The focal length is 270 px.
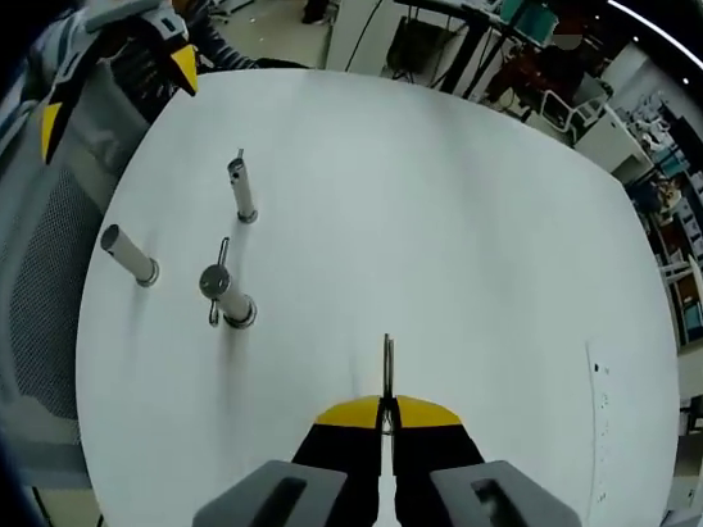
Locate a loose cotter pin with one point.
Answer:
(385, 368)

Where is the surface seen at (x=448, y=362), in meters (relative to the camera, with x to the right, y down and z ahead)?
(0.079, 0.081, 0.204)

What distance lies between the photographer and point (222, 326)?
7.28 inches

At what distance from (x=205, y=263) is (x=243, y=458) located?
15.4 centimetres

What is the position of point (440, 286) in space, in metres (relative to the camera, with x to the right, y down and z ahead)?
(0.079, 0.020, 0.232)

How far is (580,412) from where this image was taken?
0.198m

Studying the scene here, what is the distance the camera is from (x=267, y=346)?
185 millimetres

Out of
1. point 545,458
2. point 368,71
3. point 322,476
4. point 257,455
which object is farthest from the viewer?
point 368,71

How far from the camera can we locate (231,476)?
0.137m

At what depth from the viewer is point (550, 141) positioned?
0.439 metres

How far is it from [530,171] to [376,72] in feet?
6.063

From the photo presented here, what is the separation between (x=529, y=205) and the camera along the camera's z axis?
0.312 m

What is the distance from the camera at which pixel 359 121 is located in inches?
12.20

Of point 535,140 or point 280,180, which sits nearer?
point 280,180

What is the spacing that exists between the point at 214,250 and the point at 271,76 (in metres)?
0.303

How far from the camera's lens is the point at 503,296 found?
0.792 feet

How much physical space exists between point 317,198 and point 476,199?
183 millimetres

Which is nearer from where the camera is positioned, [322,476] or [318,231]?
[322,476]
